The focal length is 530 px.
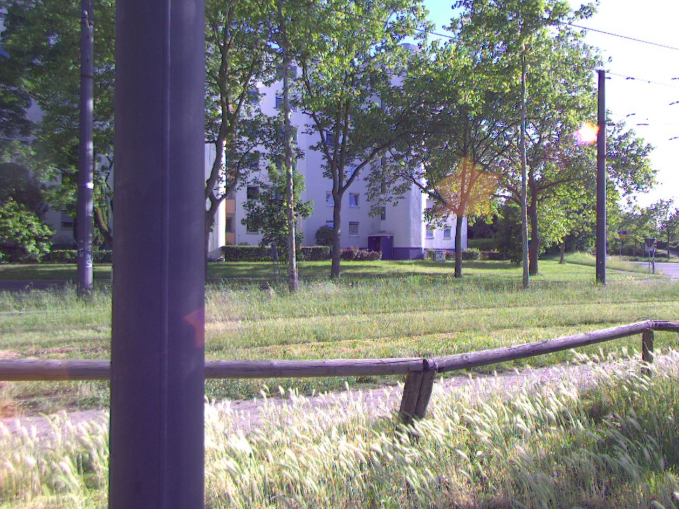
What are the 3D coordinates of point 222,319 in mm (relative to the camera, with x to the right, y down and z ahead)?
(-2175, 1167, 10114)

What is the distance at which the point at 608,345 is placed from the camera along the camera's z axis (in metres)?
7.41

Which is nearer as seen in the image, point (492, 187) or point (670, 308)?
point (670, 308)

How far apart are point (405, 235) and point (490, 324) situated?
42.5 metres

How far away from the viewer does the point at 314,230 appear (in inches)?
1907

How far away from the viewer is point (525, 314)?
10587 mm

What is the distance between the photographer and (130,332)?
779 centimetres

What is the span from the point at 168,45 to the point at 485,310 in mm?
10447

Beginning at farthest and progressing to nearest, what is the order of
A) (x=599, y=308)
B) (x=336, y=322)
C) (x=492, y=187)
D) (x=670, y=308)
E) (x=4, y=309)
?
(x=492, y=187) → (x=670, y=308) → (x=599, y=308) → (x=4, y=309) → (x=336, y=322)

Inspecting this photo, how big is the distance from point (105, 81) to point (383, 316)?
8.20 metres

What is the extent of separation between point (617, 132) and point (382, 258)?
19.6m

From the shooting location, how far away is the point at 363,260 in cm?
3995

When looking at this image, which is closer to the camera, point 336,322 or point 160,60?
point 160,60

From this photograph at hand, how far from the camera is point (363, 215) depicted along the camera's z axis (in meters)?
53.6

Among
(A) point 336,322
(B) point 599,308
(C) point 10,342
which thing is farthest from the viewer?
(B) point 599,308

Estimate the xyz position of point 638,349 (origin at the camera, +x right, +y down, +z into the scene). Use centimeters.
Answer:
(428, 130, 738)

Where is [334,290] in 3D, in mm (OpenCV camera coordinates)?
(-115, 1007, 15422)

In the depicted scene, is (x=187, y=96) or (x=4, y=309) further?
(x=4, y=309)

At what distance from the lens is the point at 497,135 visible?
30.0m

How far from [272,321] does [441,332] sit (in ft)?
9.87

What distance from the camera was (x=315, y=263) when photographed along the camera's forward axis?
35753mm

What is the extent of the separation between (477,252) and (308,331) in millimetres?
49255

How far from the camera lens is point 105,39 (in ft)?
6.11
